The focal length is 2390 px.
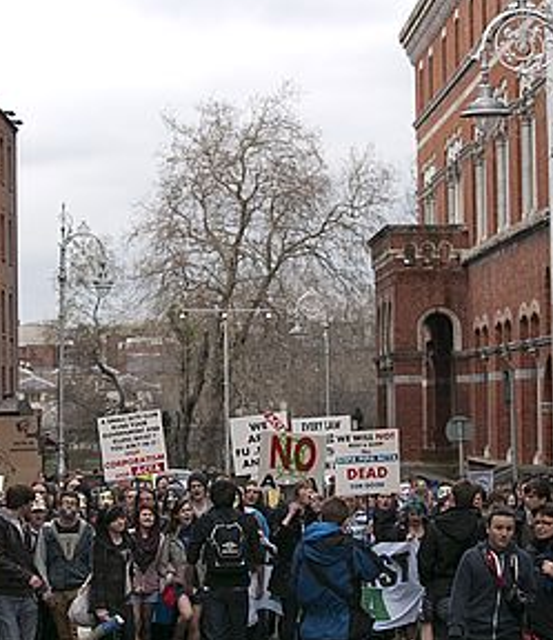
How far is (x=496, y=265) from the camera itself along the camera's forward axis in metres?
66.1

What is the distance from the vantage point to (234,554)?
62.3 ft

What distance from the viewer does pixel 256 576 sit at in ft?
76.6

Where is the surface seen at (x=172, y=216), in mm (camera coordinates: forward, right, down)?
(79802, -3489, -3450)

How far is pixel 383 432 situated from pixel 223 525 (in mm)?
9249

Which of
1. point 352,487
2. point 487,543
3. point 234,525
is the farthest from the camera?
point 352,487

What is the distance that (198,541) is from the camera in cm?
2144

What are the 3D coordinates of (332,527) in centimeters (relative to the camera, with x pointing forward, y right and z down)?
(1499, 35, 130)

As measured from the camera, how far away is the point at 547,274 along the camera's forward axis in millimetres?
56500

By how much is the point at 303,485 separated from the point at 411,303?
5068 centimetres

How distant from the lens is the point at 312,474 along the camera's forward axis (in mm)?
30277

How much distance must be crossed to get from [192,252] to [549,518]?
211 ft

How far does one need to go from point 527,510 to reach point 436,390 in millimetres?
55362

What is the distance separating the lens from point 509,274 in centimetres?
6319

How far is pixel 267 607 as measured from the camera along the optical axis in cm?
2357

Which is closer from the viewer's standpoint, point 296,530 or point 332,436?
point 296,530

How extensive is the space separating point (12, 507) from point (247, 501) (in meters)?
4.75

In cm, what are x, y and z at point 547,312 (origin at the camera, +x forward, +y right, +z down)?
(5691, 645, -19)

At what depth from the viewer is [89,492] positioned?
30.5 m

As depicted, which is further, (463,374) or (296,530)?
(463,374)

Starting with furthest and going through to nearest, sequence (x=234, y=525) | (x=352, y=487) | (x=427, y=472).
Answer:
1. (x=427, y=472)
2. (x=352, y=487)
3. (x=234, y=525)

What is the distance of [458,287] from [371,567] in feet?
194

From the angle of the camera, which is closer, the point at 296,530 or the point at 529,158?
the point at 296,530
